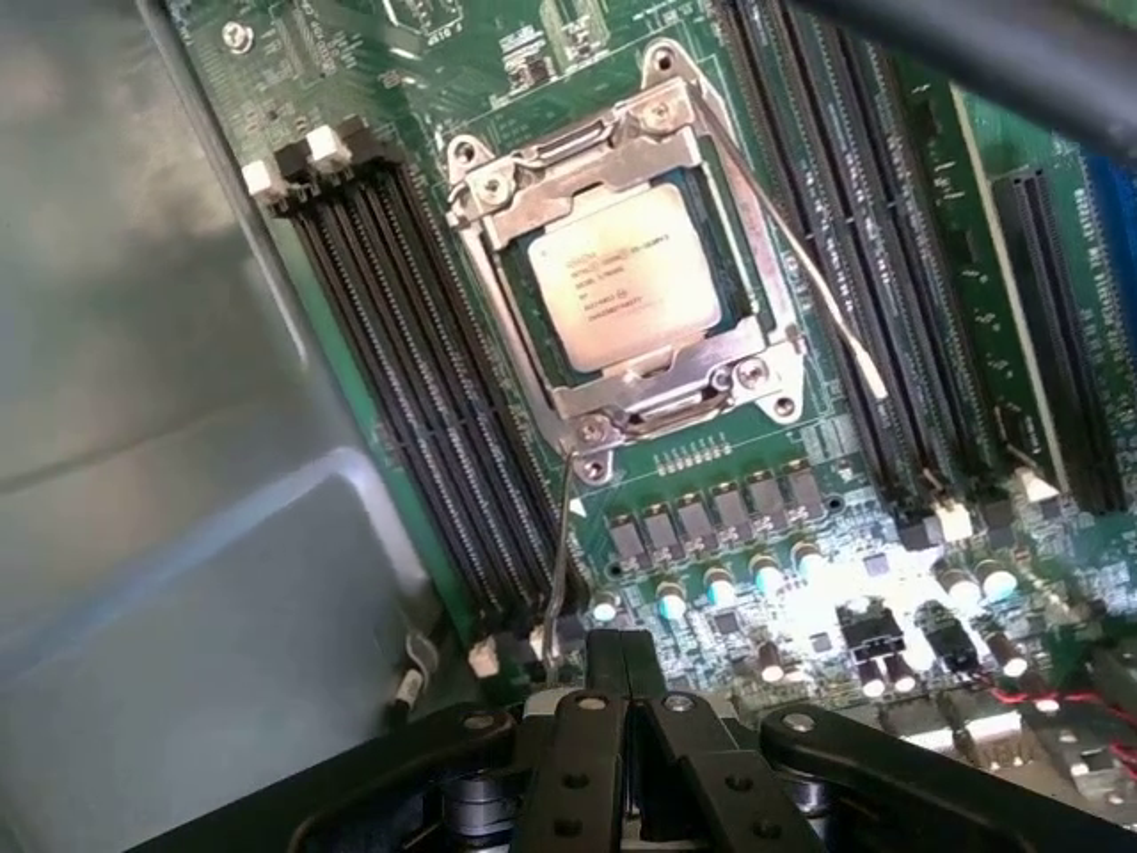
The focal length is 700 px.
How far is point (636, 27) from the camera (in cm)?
17.3
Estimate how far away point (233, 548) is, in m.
0.15
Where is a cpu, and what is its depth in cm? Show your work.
Position in the image: (626, 274)
Edges: (594, 190), (648, 350)
Span in the image = √((648 − 594)² + (350 − 190)²) = 169 px
True span ≈ 4.3 cm
Depth = focal length × true span ÷ span in the image = 700 × 4.3 ÷ 169 = 17.8 cm
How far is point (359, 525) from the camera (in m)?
0.21
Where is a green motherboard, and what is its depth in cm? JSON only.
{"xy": [357, 73], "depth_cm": 18.6}
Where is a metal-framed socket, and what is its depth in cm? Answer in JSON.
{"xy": [535, 169], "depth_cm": 18.1}
